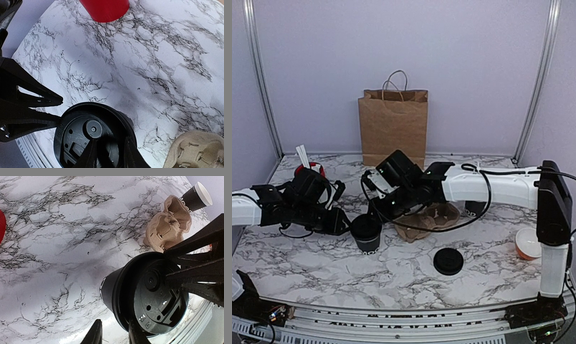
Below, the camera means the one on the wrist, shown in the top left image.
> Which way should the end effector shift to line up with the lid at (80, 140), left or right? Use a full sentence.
With the gripper as reference, the lid at (80, 140) sits to the left.
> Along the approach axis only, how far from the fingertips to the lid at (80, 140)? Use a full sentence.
In the pointing direction, the distance still to close between the jaws and the lid at (80, 140) is 0.2 inches.
